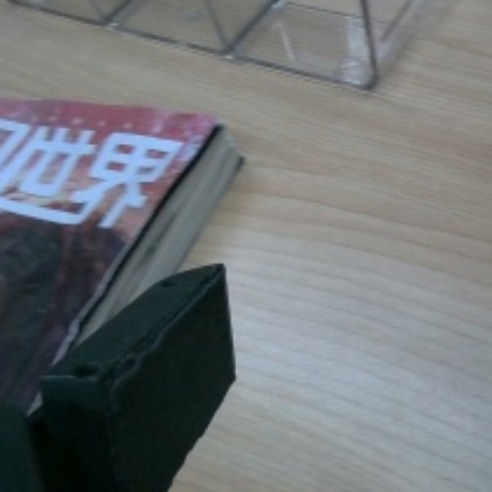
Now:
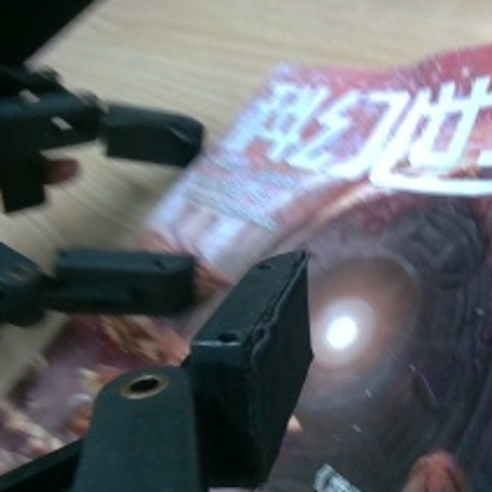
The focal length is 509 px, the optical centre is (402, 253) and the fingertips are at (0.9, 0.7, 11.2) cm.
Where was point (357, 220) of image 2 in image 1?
out of view
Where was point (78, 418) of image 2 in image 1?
out of view
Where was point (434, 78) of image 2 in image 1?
[53, 120]
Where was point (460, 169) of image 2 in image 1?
[57, 201]
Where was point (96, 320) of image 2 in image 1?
out of view
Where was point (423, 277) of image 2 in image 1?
[10, 284]
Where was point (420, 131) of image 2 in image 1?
[34, 163]
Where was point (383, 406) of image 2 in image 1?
out of view
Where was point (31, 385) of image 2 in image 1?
out of view
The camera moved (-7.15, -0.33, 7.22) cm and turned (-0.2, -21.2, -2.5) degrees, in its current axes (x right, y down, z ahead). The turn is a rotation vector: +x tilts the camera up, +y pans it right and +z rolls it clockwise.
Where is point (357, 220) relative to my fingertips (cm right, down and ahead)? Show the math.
Same point in image 1: out of view, so can't triangulate
Depth by eye ~ 16.3 cm
Right of the camera = (x - centre x) * depth / focal length = (357 - 402) * 16.3 / 509 = -1.4 cm
Down from the camera = (y - centre y) * depth / focal length = (220 - 253) * 16.3 / 509 = -1.1 cm
Offset = (right, down, depth) - fingertips = (-1.4, -1.1, 16.3) - (0.9, 0.7, 11.2) = (-2.3, -1.8, 5.1) cm
Between the fingers? no
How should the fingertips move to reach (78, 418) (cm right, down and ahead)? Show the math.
Same point in image 1: out of view, so can't triangulate
Depth by eye ~ 17.1 cm
Right of the camera = (x - centre x) * depth / focal length = (78 - 402) * 17.1 / 509 = -10.9 cm
Down from the camera = (y - centre y) * depth / focal length = (418 - 253) * 17.1 / 509 = 5.5 cm
Offset = (right, down, depth) - fingertips = (-10.9, 5.5, 17.1) - (0.9, 0.7, 11.2) = (-11.8, 4.8, 5.9) cm
Between the fingers? no
